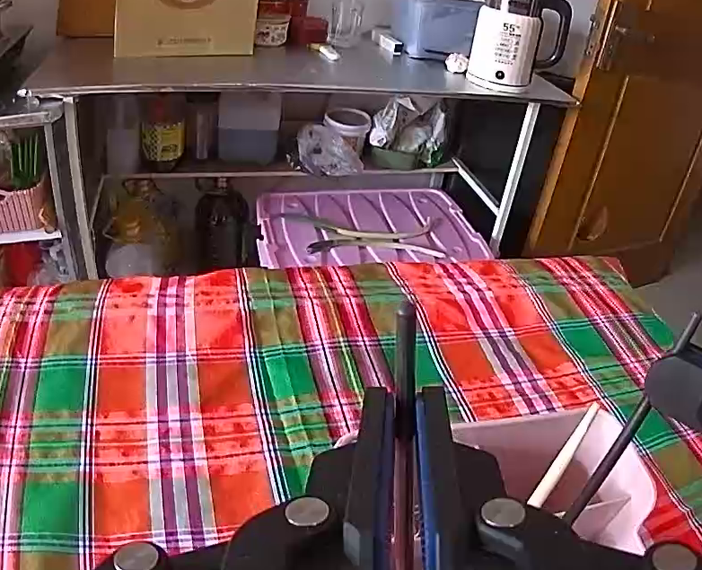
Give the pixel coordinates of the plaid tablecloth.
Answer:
(146, 396)

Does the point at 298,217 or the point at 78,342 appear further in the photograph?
the point at 298,217

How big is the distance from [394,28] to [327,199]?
491mm

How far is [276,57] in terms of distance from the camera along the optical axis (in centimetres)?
114.0

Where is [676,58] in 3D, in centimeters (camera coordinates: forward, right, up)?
(122.3, 87.8, 61.7)

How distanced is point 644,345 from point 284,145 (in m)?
1.133

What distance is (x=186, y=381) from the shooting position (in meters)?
0.424

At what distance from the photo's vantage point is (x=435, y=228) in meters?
1.375

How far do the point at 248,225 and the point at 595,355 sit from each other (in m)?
1.148

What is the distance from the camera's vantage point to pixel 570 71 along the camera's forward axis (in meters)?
1.299

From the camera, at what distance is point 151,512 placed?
32.9 centimetres

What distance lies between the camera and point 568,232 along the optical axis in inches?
58.46

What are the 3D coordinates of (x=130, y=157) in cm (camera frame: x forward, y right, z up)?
(129.2, -56.2, 31.3)

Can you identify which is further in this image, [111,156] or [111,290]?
[111,156]

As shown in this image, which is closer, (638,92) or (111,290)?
(111,290)

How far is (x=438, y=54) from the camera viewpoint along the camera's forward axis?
1271 millimetres

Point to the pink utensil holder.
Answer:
[505,454]

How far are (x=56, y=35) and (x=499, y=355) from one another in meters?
1.294

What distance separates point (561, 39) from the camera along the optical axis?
106.5 cm
